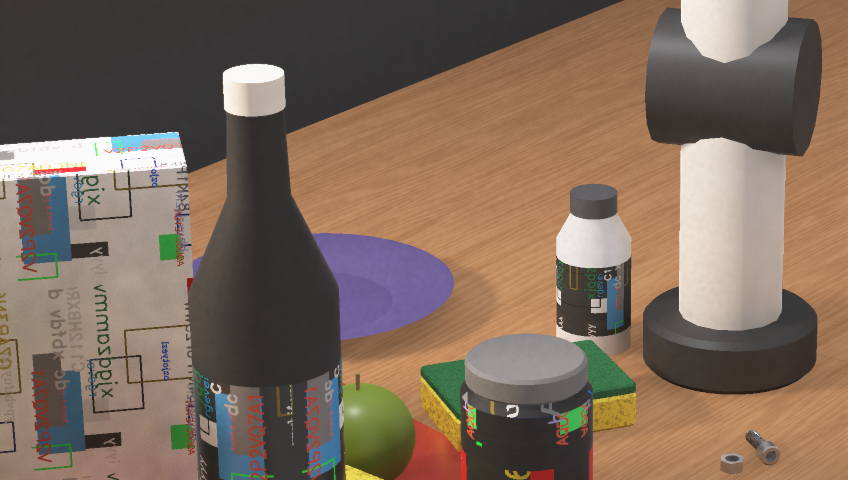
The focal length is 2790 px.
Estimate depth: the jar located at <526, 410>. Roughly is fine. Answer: Maybe 5 feet.
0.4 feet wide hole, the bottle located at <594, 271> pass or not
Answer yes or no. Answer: yes
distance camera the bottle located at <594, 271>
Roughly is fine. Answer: Close to 6 feet.
